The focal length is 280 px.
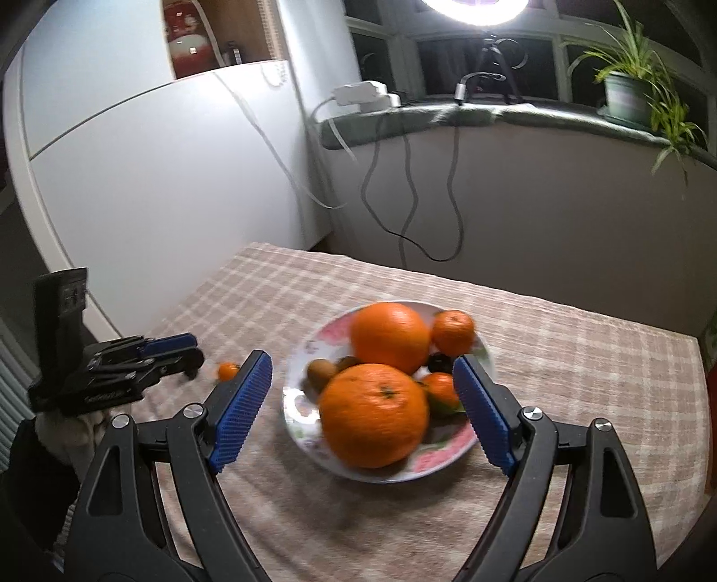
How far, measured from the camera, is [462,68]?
919 millimetres

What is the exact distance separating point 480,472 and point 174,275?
0.557 m

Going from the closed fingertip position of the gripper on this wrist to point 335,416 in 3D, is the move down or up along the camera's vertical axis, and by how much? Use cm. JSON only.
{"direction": "down", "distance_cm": 4.5}

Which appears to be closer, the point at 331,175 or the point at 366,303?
the point at 366,303

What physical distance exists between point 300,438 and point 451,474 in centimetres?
12.0

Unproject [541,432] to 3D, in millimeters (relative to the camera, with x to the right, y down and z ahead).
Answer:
(54, 45, 60)

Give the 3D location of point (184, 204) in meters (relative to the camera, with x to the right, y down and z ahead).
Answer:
(-0.334, -0.150, 0.435)

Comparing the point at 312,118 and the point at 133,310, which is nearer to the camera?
the point at 133,310

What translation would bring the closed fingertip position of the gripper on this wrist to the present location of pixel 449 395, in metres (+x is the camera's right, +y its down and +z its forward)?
(0.065, 0.046, 0.055)

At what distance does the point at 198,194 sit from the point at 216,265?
0.508 feet

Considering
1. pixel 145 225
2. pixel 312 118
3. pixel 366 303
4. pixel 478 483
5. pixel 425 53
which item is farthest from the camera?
pixel 425 53

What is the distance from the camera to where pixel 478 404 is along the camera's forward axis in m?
0.087

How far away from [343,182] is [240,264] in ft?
1.128

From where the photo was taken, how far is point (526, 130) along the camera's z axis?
1.239 ft

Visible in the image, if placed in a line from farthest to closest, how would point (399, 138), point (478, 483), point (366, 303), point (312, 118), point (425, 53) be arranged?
point (425, 53)
point (312, 118)
point (399, 138)
point (366, 303)
point (478, 483)

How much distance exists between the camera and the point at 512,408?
0.247 feet

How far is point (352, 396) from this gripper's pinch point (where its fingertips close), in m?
0.045

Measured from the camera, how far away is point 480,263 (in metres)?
0.609

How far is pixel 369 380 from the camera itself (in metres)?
0.169

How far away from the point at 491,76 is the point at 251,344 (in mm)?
689

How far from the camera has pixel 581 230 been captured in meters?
0.417

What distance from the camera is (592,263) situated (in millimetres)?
434

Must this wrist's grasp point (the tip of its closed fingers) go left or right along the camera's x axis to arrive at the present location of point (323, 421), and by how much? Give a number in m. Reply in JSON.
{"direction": "left", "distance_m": 0.024}

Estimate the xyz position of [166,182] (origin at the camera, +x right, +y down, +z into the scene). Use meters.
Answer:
(-0.355, -0.185, 0.392)

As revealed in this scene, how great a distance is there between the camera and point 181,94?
350 mm

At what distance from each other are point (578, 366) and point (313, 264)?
388 millimetres

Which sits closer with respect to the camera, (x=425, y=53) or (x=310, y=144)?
(x=310, y=144)
